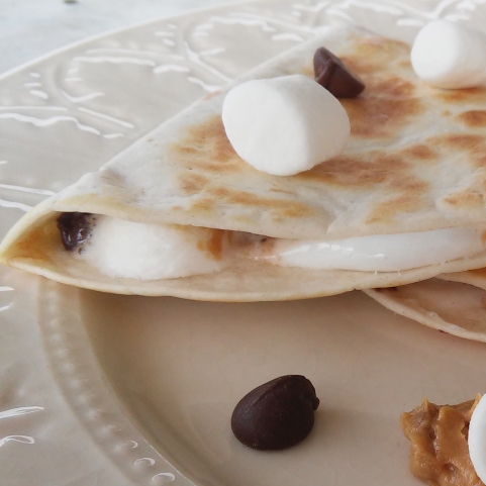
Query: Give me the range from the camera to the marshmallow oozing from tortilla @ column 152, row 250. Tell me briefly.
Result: Close to 141 millimetres.
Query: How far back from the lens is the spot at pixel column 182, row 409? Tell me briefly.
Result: I'd say 134 millimetres.
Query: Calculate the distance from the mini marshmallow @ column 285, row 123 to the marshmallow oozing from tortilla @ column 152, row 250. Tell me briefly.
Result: About 21 millimetres.
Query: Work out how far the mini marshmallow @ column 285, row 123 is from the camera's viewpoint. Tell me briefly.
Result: The depth is 138 millimetres.
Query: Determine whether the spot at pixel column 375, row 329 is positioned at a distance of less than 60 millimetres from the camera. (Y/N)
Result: N
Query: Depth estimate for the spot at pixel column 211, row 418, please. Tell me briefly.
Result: 133 millimetres from the camera.
